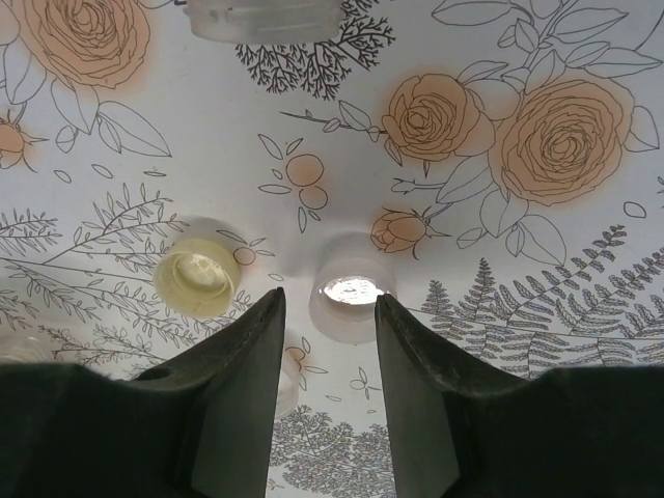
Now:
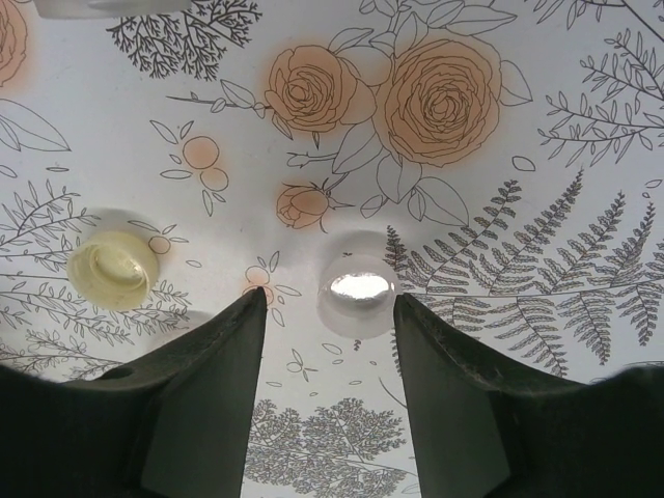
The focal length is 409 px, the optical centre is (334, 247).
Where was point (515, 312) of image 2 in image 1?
[593, 353]
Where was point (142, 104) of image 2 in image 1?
[253, 117]
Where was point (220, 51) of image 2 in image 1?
[344, 72]
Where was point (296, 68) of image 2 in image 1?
[419, 96]
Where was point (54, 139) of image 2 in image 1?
[157, 144]
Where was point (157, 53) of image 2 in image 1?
[278, 68]
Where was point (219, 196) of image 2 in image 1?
[315, 214]
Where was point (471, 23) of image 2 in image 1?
[612, 65]
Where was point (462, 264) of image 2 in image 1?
[549, 301]
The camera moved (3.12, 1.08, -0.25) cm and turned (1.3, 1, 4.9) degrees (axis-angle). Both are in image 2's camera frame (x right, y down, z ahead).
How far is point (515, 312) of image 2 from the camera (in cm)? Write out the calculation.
In image 1: (593, 353)
Lens distortion: small
With the camera's turn undone = (593, 353) rotated by (-1.3, -1, -4.9) degrees = (593, 340)
Shift in x = 593 - 515 = 78 px
Pixels from centre = 593 - 334 = 259 px
Depth = (focal length × move right - pixels from centre × move ahead) / shift = (409 × 3.12 - 259 × (-0.25)) / 78 = (1276.08 - (-64.75)) / 78 = 1340.83 / 78 = 17.2 cm
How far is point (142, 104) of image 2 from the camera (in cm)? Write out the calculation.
In image 1: (253, 117)
Lens distortion: small
With the camera's turn undone = (253, 117) rotated by (-1.3, -1, -4.9) degrees = (236, 134)
Shift in x = 236 - 142 = 94 px
Pixels from centre = 236 - 334 = -98 px
Depth = (focal length × move right - pixels from centre × move ahead) / shift = (409 × 3.12 - (-98) × (-0.25)) / 94 = (1276.08 - 24.5) / 94 = 1251.58 / 94 = 13.3 cm
